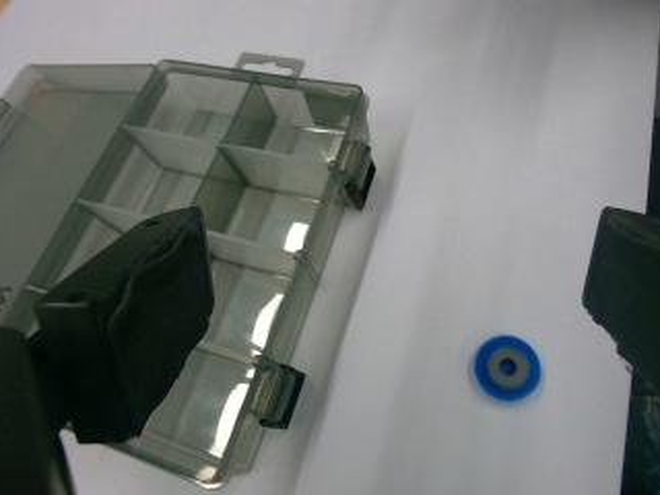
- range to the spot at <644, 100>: 24 centimeters
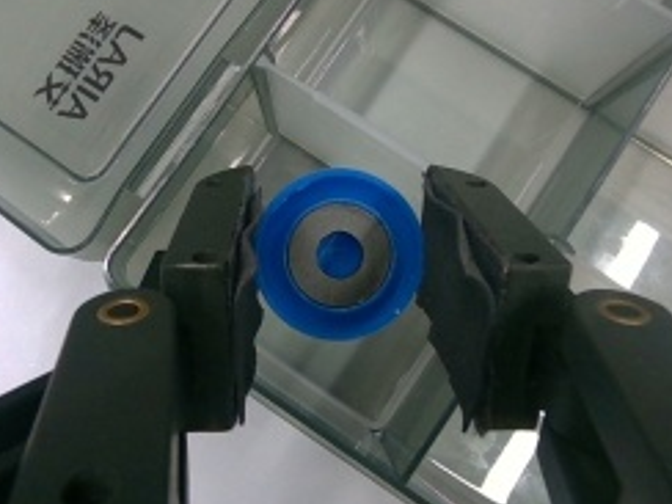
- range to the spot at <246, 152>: 15 centimeters
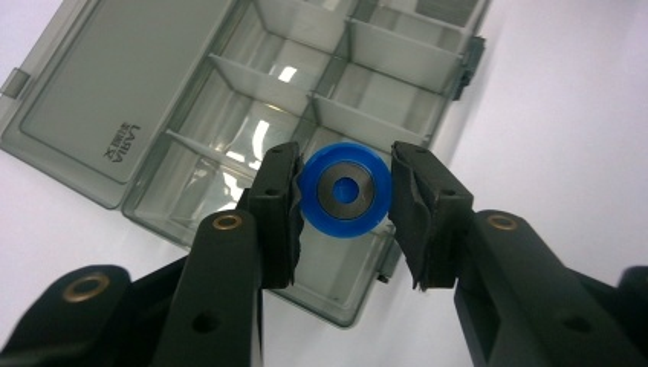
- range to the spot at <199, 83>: 19 centimeters
